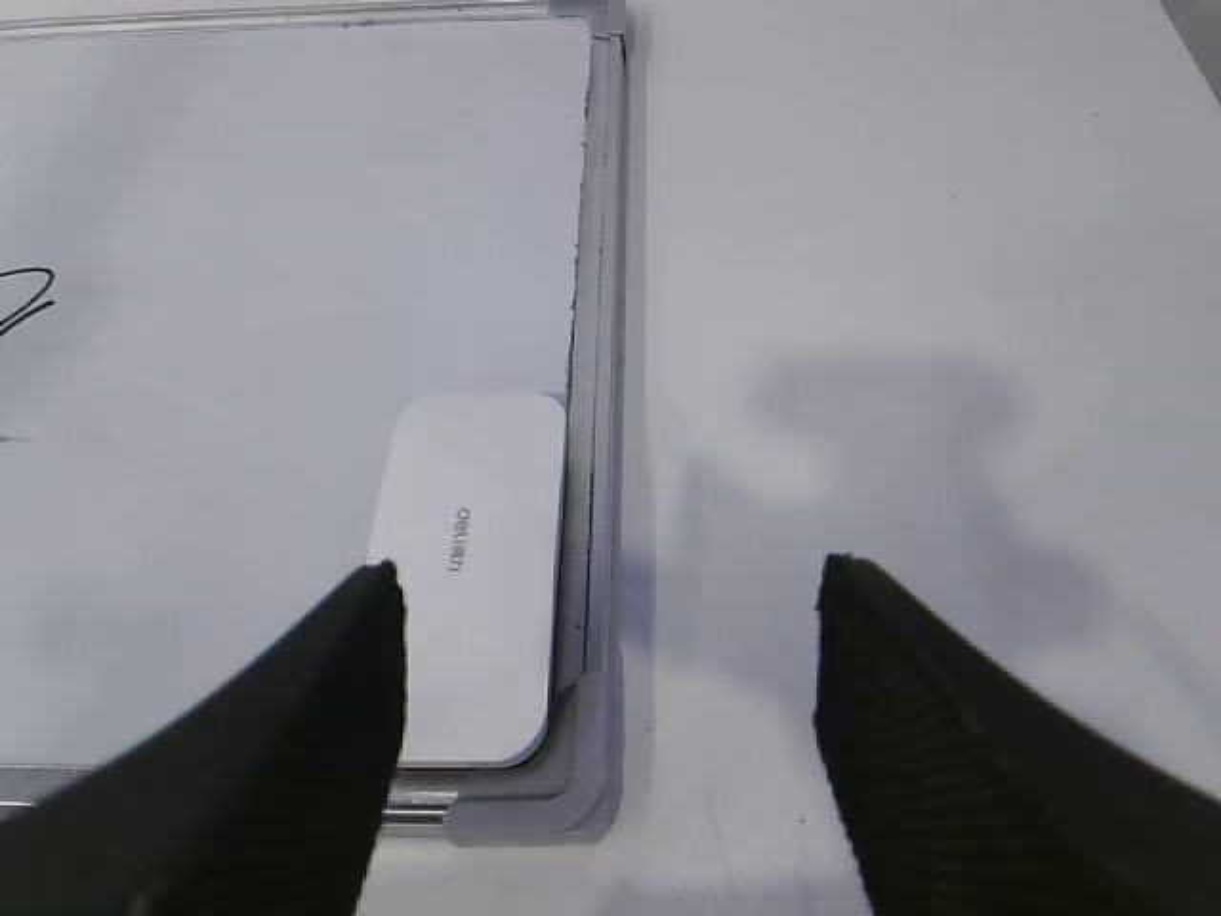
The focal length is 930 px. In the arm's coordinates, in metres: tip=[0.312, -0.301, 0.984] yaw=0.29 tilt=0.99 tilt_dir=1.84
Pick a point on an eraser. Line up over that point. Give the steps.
Eraser: at (474, 573)
Going straight down, the gripper lands at: (583, 855)
Gap right in the image ~ -0.036 m
Gap up in the image ~ 0.079 m
Image right, in the arm's axes = (cos(yaw), sin(yaw)) = (cos(0.29), sin(0.29)) = (0.958, 0.286)
Image up, in the arm's axes = (-sin(yaw), cos(yaw)) = (-0.286, 0.958)
Move = gap right * image right + gap up * image up = -0.036 * (0.958, 0.286) + 0.079 * (-0.286, 0.958) = (-0.057, 0.065) m
New position = tip + move = (0.312, -0.301) + (-0.057, 0.065) = (0.255, -0.236) m
Length of the move = sqrt((-0.057)**2 + 0.065**2) = 0.086 m
Lined up before the move (within 0.02 m)? 0.086 >= 0.02, so no
